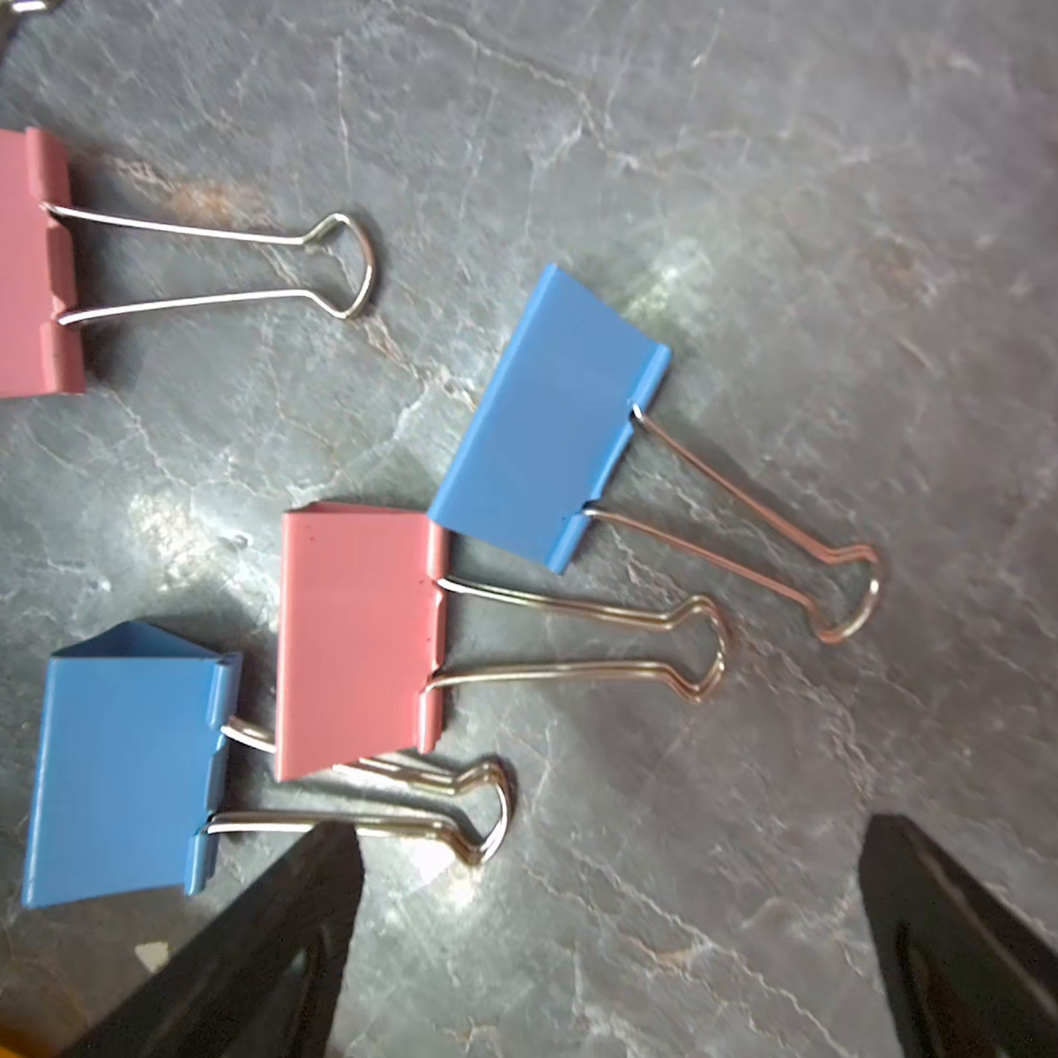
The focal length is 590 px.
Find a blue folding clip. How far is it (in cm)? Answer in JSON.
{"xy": [580, 368], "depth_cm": 12.0}
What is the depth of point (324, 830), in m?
0.088
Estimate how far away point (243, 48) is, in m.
0.133
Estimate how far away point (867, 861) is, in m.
0.099
